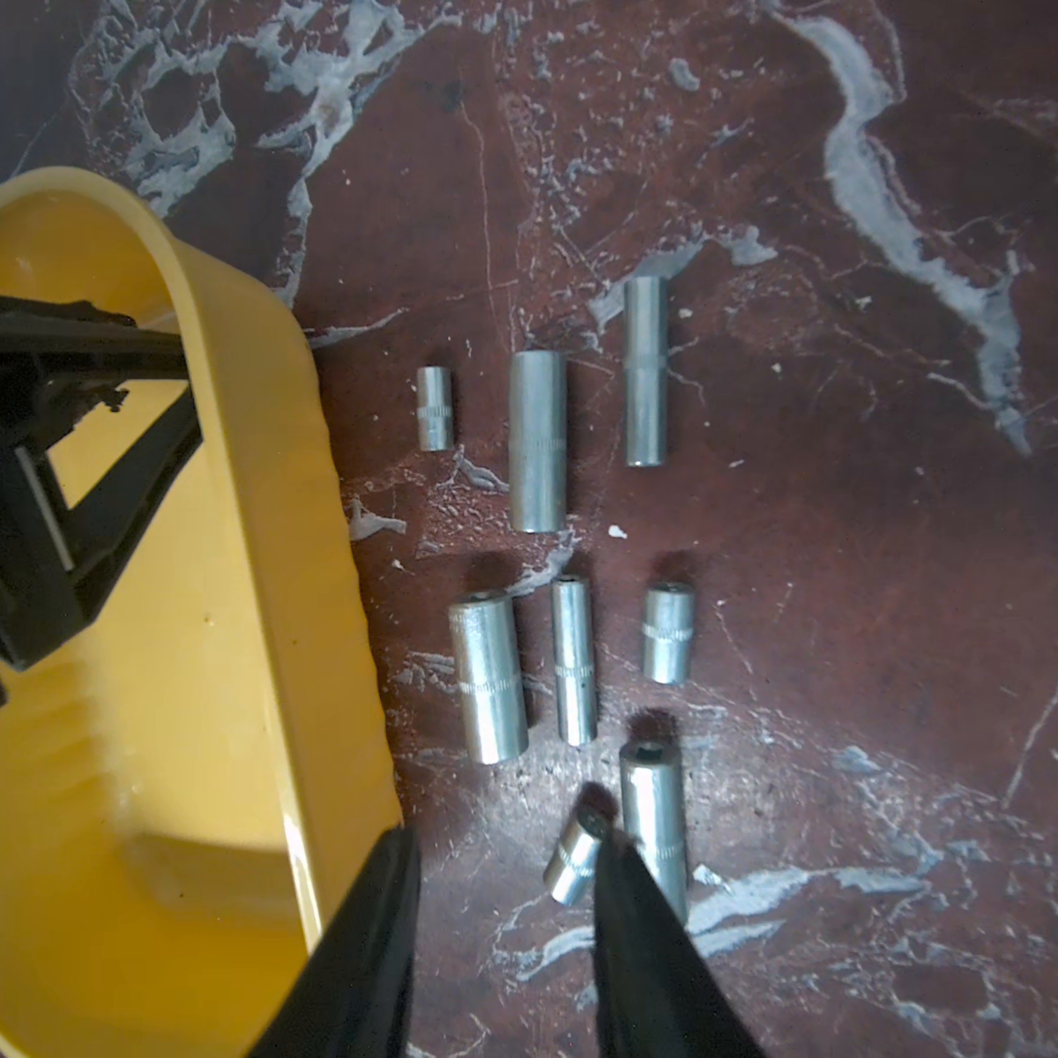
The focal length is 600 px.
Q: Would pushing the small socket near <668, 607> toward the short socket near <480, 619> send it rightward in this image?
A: no
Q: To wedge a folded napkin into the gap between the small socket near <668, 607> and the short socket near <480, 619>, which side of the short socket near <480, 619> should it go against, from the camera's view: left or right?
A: right
